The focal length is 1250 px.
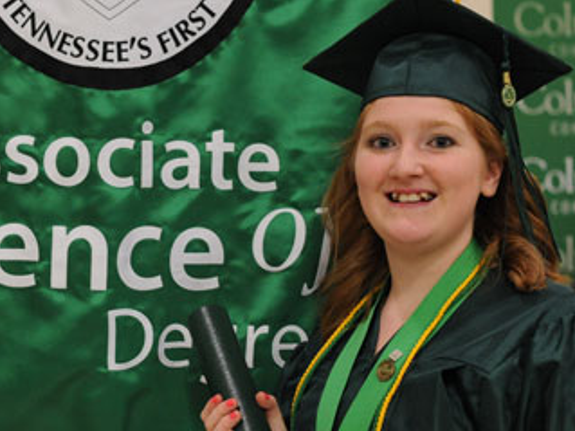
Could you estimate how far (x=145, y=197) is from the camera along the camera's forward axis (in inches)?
71.3

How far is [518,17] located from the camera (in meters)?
4.42

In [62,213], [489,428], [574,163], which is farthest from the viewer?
[574,163]

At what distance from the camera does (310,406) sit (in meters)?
1.59

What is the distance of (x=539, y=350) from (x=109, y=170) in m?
0.69

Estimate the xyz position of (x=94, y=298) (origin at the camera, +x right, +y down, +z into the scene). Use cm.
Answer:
(-28, 12, 179)

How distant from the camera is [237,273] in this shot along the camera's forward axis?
1.83 m

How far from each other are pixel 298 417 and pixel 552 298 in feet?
1.16

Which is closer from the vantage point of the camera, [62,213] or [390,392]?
[390,392]

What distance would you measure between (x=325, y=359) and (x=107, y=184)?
0.41 meters

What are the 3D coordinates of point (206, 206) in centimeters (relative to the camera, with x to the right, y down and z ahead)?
(-12, -1, 183)

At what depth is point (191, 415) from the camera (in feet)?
5.90

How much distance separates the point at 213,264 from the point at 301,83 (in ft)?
0.97

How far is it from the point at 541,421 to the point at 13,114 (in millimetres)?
851

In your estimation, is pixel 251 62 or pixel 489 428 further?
pixel 251 62

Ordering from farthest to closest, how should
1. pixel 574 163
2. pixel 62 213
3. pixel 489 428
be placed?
pixel 574 163 > pixel 62 213 > pixel 489 428

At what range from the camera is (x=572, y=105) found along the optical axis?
4.42 meters

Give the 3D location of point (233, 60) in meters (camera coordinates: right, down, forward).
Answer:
(-0.08, -0.23, 1.84)

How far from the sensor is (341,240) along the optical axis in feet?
5.81

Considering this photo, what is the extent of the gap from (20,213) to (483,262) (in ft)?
2.17

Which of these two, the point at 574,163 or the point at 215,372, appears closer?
the point at 215,372

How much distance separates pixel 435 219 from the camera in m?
1.55

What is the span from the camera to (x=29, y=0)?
1.78 meters
